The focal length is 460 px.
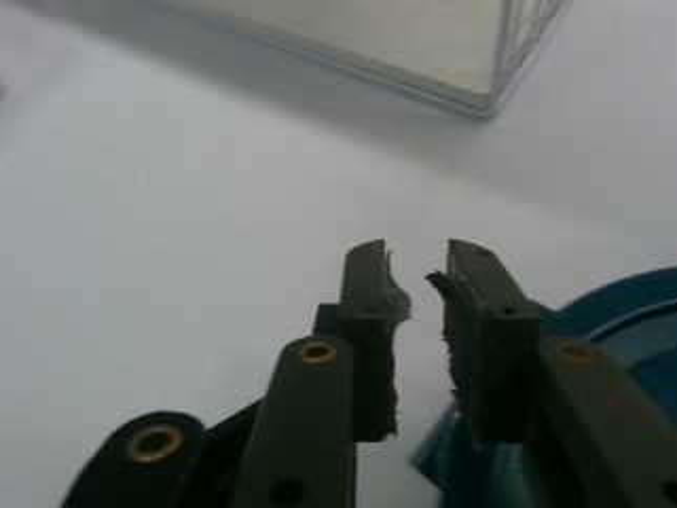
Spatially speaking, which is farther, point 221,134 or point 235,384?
point 221,134

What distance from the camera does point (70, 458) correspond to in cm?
18.5

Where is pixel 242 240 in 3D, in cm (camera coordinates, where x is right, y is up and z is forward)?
(-4.5, 0.7, 22.4)

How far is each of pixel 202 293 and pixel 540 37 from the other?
0.234 metres

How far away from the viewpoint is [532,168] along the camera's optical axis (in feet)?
0.711

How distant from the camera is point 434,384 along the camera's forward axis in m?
0.174

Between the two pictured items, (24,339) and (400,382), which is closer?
(400,382)

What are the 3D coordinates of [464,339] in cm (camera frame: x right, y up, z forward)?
(2.3, -1.6, 8.3)

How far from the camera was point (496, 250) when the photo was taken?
0.198 metres

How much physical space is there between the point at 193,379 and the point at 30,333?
0.274 feet

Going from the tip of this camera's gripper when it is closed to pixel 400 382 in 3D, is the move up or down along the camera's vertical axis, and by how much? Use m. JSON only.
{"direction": "down", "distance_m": 0.043}

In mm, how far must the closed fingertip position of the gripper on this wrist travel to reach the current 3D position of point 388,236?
101

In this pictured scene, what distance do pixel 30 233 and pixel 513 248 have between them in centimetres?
23.9

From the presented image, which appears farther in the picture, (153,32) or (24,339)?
(153,32)

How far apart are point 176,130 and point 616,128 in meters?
0.238

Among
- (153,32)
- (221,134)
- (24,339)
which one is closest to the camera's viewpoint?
(24,339)

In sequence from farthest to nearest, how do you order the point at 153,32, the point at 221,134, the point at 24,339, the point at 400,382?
the point at 153,32 → the point at 221,134 → the point at 24,339 → the point at 400,382

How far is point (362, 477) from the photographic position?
0.163 m

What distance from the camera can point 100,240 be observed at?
0.238 m

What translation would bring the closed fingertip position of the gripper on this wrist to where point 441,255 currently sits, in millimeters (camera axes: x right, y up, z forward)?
(27, 6, 90)

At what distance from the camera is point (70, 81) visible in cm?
30.8

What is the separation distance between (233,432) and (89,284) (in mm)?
190

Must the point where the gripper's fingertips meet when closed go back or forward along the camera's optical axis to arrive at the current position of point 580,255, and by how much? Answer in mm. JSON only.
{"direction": "forward", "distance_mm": 79}

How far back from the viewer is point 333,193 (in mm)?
229

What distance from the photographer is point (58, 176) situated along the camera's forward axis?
10.46 inches

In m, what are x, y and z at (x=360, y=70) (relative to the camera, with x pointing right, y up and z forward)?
(0.013, 0.105, 0.264)

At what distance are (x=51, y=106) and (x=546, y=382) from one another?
330mm
